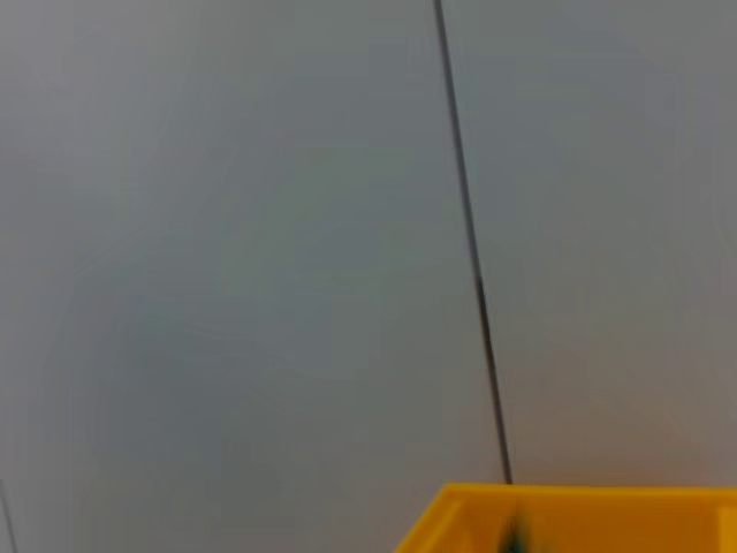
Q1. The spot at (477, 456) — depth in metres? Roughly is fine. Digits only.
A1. 0.39

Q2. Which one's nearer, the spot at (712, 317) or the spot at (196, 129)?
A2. spot at (712, 317)

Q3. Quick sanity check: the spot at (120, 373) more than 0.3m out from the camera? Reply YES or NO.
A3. YES.

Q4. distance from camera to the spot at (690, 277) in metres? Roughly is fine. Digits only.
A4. 0.34

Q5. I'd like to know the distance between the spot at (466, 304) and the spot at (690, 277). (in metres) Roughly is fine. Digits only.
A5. 0.11

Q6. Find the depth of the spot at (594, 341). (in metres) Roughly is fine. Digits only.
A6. 0.36

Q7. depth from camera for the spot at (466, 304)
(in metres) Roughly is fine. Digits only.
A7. 0.38

